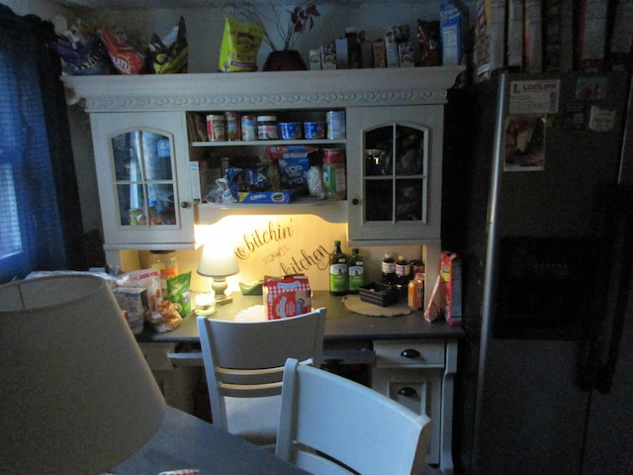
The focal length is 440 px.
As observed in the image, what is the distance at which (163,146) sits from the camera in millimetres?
1867

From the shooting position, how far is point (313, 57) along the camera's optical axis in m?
1.87

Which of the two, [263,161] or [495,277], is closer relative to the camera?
[495,277]

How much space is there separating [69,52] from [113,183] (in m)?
0.52

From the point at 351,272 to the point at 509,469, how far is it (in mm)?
1038

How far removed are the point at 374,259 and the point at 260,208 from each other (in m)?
0.68

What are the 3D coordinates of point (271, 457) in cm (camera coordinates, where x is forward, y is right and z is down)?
(102, -10, 51)

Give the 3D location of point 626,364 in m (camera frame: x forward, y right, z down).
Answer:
(1.63, 1.14, 0.47)

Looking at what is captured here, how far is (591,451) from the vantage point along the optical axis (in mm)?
1711

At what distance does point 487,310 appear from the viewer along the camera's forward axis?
162 cm

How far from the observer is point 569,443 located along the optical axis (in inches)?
67.4

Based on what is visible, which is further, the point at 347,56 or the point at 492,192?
the point at 347,56

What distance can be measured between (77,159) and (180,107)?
63cm

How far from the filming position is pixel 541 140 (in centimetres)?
149

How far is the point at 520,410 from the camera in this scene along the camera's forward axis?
5.55 ft

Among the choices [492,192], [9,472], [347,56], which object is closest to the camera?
[9,472]

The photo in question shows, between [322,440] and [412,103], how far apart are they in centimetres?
131

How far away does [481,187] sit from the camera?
5.53 feet

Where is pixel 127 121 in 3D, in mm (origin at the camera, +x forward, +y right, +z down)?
(1836, -783, -480)

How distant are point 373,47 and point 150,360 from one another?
5.28 feet

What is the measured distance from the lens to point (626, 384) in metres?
1.65

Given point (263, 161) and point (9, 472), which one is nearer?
point (9, 472)

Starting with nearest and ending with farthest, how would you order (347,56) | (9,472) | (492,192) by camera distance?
(9,472)
(492,192)
(347,56)
